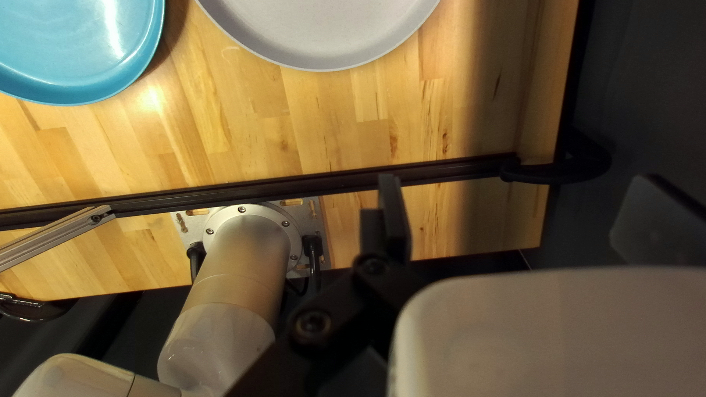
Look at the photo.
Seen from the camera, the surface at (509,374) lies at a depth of 0.061 m.
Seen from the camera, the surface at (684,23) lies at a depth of 0.374 m.
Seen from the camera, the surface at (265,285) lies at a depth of 0.392 m.
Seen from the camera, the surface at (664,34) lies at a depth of 0.395 m.
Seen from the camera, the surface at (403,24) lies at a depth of 0.373 m.
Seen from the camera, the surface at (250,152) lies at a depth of 0.451 m.
